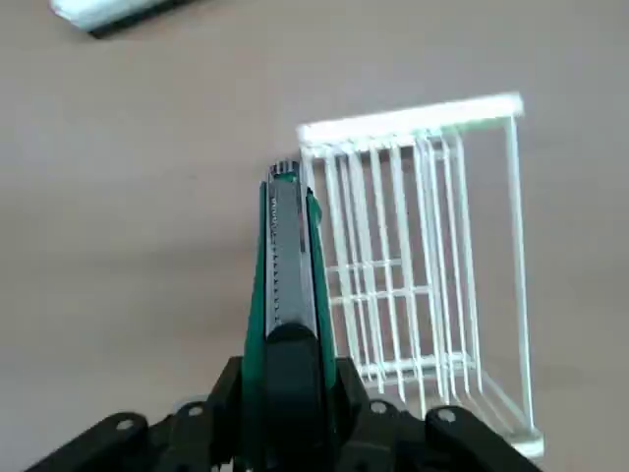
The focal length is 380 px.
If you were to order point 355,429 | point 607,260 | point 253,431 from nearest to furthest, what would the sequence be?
point 355,429
point 253,431
point 607,260

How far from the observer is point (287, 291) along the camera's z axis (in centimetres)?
14.9

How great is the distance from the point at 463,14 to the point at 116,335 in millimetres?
595

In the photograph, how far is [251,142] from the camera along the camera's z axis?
469 millimetres

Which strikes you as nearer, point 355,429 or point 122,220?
point 355,429

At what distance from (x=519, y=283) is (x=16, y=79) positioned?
0.677 meters

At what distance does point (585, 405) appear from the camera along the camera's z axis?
1.692 feet

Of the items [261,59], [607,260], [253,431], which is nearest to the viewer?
[253,431]

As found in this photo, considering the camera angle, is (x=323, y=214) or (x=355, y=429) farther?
(x=323, y=214)

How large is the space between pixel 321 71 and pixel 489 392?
1.549 feet

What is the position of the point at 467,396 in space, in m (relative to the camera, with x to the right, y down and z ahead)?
(0.204, 0.214, 0.509)

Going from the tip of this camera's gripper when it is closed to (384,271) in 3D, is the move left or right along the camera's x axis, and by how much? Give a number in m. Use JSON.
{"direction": "right", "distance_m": 0.096}

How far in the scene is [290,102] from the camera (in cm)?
46.3

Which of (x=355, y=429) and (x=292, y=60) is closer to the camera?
(x=355, y=429)

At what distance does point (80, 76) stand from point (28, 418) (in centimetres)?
46.2

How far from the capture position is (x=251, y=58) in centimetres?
45.6

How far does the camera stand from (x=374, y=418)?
0.102 meters

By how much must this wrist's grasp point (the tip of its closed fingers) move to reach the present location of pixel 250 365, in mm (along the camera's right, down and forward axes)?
(-15, -8, -18)

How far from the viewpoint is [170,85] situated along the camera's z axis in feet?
1.509

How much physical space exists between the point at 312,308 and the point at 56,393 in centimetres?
54.3

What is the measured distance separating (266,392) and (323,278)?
55mm

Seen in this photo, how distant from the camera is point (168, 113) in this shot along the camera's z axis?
0.465 meters

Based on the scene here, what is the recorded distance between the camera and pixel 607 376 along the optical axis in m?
0.509

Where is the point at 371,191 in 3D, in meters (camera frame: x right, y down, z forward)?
(0.070, -0.058, 0.473)

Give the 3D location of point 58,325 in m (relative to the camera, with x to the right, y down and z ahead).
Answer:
(-0.342, 0.117, 0.501)

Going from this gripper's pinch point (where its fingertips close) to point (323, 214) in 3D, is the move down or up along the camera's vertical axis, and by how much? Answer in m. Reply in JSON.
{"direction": "up", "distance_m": 0.083}

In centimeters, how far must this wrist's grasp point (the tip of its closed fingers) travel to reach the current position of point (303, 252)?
4.9
